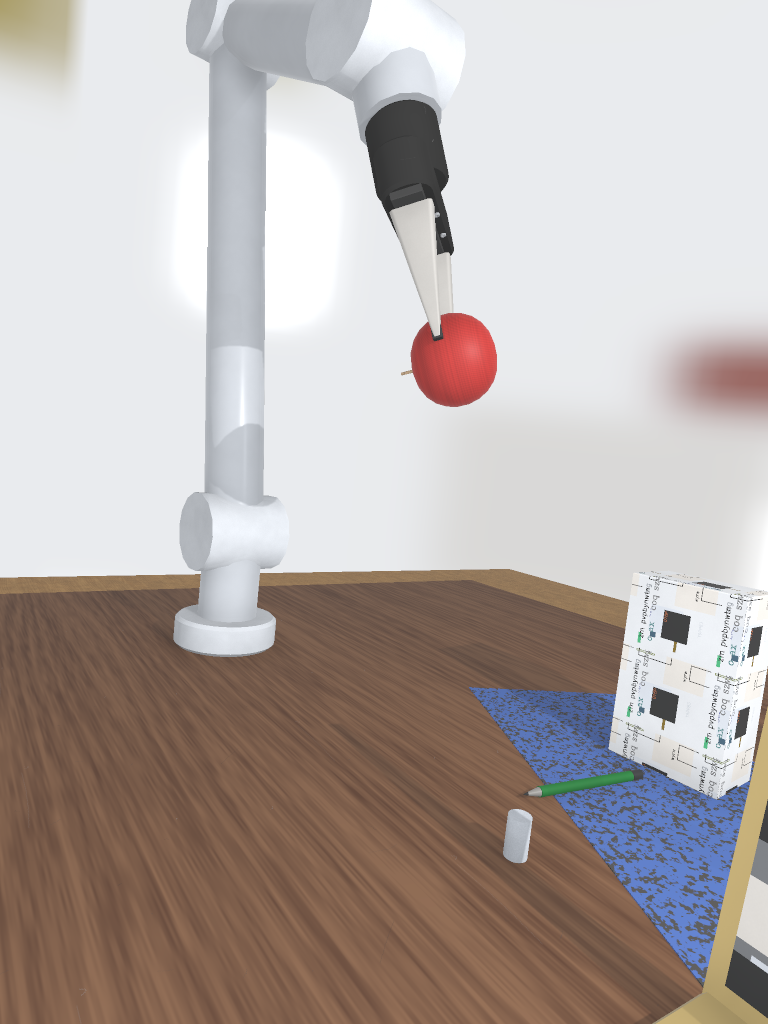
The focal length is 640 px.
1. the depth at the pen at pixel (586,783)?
~0.510 m
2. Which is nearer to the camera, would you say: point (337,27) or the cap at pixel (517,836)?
the cap at pixel (517,836)
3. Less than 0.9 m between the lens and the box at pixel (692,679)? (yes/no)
yes
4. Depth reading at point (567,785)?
~0.502 m
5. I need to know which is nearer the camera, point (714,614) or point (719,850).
point (719,850)
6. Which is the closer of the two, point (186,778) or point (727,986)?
point (727,986)
